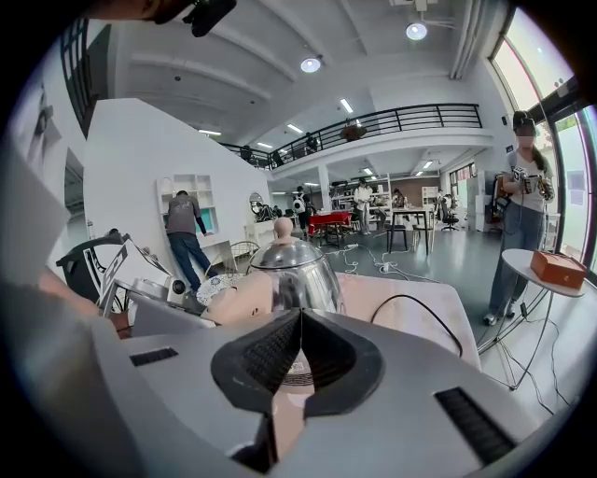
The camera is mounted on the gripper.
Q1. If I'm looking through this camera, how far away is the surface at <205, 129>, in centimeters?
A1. 490.8 cm.

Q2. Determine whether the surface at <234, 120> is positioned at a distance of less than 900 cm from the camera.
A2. Yes.

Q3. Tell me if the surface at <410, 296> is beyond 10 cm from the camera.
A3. Yes.

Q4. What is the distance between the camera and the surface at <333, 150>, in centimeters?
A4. 386.7 cm.

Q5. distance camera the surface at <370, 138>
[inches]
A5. 124.8 in.

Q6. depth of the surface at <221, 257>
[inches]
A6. 102.8 in.

